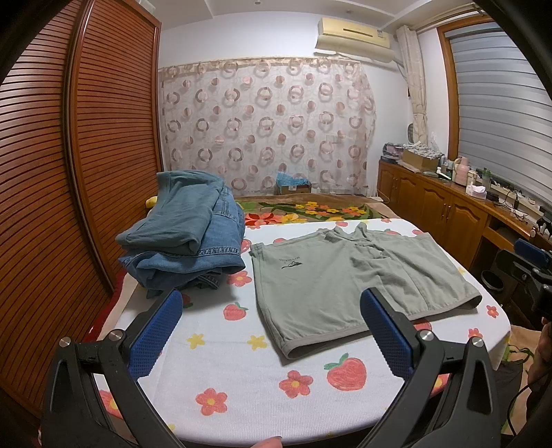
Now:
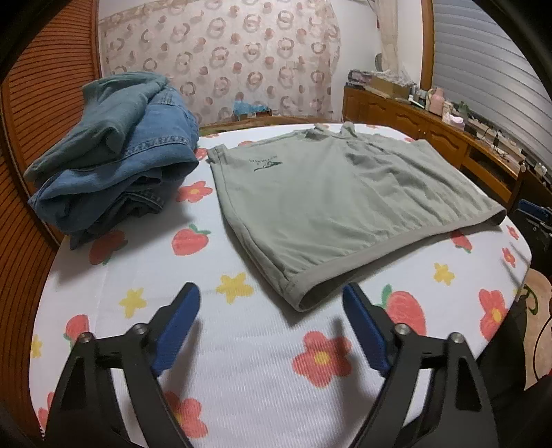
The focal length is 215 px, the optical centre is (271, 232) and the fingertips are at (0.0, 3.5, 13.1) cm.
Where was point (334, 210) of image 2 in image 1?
[326, 304]
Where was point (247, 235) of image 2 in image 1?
[268, 315]
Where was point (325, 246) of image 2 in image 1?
[311, 327]
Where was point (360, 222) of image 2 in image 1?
[341, 313]
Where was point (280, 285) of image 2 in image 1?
[280, 344]
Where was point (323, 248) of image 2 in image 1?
[310, 328]
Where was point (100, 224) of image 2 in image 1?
[174, 289]
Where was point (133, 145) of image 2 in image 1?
[204, 248]
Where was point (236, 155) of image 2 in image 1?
[270, 254]
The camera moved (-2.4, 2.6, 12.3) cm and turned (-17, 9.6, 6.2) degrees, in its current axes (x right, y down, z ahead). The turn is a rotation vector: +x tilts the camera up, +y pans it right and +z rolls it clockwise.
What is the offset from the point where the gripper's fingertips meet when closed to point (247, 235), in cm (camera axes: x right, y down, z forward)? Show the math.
In image 1: (268, 315)
Lens distortion: too large to triangulate
Depth by eye ≈ 16.3 cm
Right of the camera = (x − centre x) × depth ÷ focal length = (247 − 271) × 16.3 ÷ 215 = -1.8 cm
Down from the camera = (y − centre y) × depth ÷ focal length = (235 − 232) × 16.3 ÷ 215 = 0.2 cm
From the fingertips = (right, down, depth) − fingertips = (-1.8, 0.2, 16.3) − (0.0, 3.5, 13.1) = (-1.8, -3.3, 3.2) cm
Between the fingers? no
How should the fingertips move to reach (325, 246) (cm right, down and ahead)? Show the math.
In image 1: (311, 327)
Lens distortion: too large to triangulate
Depth by eye ≈ 15.5 cm
Right of the camera = (x − centre x) × depth ÷ focal length = (325 − 271) × 15.5 ÷ 215 = 3.9 cm
Down from the camera = (y − centre y) × depth ÷ focal length = (246 − 232) × 15.5 ÷ 215 = 1.0 cm
From the fingertips = (right, down, depth) − fingertips = (3.9, 1.0, 15.5) − (0.0, 3.5, 13.1) = (3.9, -2.5, 2.4) cm
Between the fingers? no
